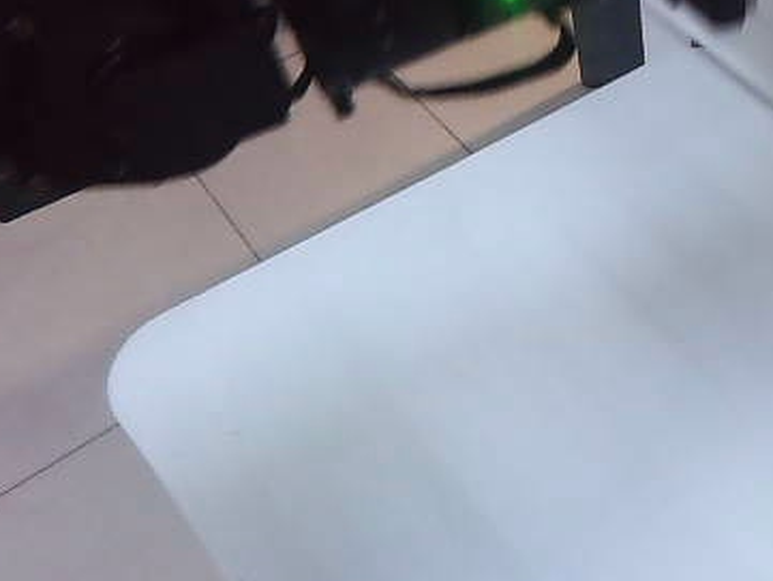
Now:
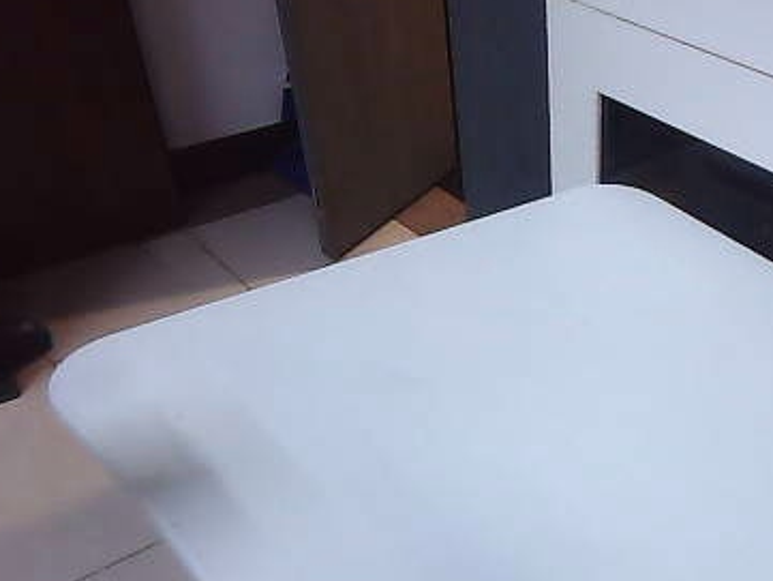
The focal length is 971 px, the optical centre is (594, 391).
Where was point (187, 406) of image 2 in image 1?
[246, 412]
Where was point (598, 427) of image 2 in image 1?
[670, 447]
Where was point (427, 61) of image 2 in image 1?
out of view
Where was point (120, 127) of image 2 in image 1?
out of view
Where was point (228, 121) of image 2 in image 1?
out of view
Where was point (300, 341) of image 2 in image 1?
[356, 318]
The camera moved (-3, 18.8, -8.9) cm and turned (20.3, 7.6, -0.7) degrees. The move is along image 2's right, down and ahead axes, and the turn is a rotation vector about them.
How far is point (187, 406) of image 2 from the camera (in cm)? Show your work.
Same point in image 1: (246, 412)
Lens distortion: small
With the camera's turn undone = (246, 412) rotated by (-20.3, -7.6, 0.7) degrees = (55, 782)
Shift in y = 782 - 406 = 376 px
Pixels from centre = 782 - 391 = 391 px
Depth = (focal length * move down - pixels from centre * move ahead) / shift = (971 * 18.8 - 391 * (-8.9)) / 376 = (18254.8 - (-3479.9)) / 376 = 21734.7 / 376 = 57.8 cm
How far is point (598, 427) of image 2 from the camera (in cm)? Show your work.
Same point in image 1: (670, 447)
Lens distortion: small
With the camera's turn undone = (670, 447) rotated by (-20.3, -7.6, 0.7) degrees = (538, 816)
Shift in y = 816 - 427 = 389 px
Pixels from centre = 816 - 391 = 425 px
Depth = (focal length * move down - pixels from centre * move ahead) / shift = (971 * 18.8 - 425 * (-8.9)) / 389 = (18254.8 - (-3782.5)) / 389 = 22037.3 / 389 = 56.7 cm
